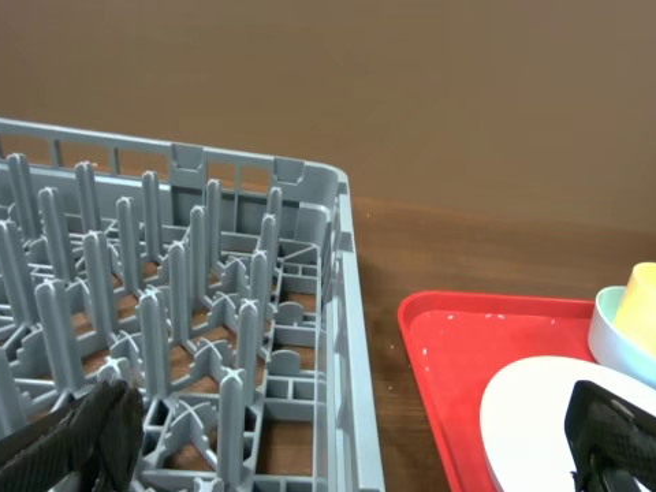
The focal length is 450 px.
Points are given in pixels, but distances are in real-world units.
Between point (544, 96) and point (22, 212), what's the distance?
59.1 cm

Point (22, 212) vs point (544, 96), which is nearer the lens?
Point (22, 212)

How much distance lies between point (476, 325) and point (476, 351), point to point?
3.5 cm

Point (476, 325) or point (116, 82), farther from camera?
Point (116, 82)

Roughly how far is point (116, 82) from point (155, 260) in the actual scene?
27.8 cm

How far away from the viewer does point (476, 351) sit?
37.2 cm

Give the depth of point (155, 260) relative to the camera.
41.6 cm

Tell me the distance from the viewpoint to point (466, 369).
35.1 cm

